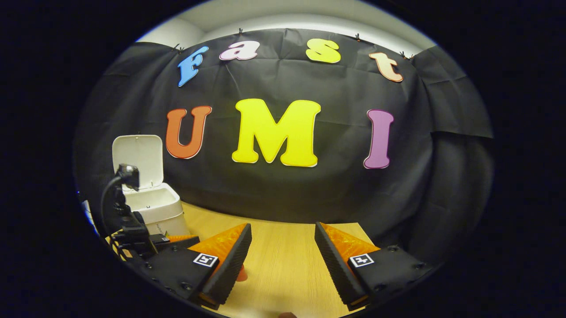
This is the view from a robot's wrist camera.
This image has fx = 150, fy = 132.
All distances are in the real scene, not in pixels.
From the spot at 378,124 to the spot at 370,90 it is 22 centimetres.
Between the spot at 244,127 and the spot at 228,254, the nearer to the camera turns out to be the spot at 228,254.
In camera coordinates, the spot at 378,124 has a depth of 55 centimetres.
